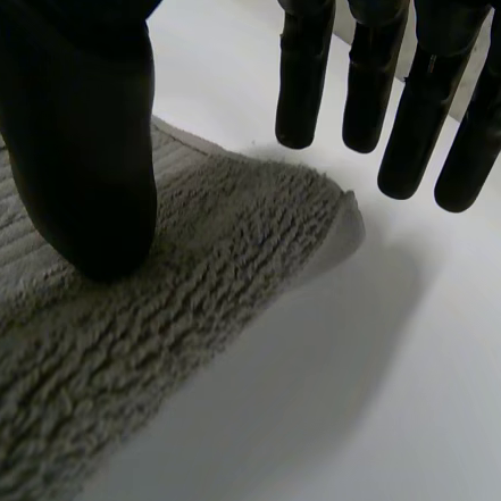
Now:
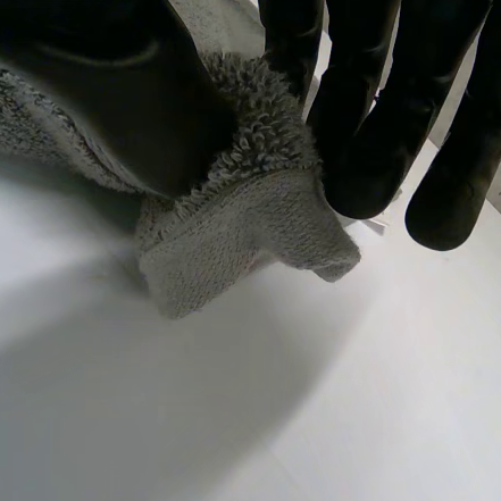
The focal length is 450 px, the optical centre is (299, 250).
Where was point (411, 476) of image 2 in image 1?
out of view
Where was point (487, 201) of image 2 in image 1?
out of view
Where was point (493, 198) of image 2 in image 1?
out of view
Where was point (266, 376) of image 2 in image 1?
out of view
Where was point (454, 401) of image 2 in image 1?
out of view
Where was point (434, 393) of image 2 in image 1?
out of view
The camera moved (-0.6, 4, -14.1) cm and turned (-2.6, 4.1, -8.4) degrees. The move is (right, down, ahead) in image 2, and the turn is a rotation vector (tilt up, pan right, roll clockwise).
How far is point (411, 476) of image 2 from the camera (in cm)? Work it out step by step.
Match in image 1: out of view, so can't triangulate
Depth by eye ≈ 19.2 cm
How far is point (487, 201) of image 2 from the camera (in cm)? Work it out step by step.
Match in image 1: out of view, so can't triangulate
Depth by eye ≈ 61.2 cm
